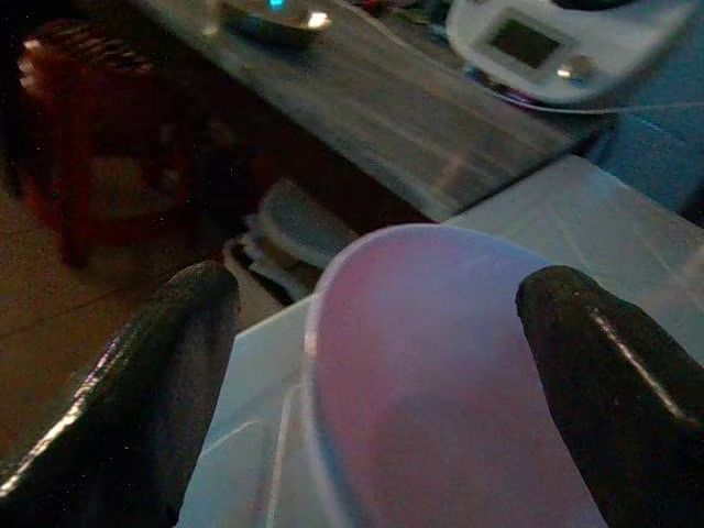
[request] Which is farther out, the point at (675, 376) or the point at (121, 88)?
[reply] The point at (121, 88) lies farther out.
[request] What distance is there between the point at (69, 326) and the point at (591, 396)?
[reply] approx 1041 mm
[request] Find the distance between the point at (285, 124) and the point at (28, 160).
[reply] I'd say 931 mm.
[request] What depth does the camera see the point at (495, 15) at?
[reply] 660 mm, roughly.
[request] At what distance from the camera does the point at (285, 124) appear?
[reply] Estimated at 429 mm.
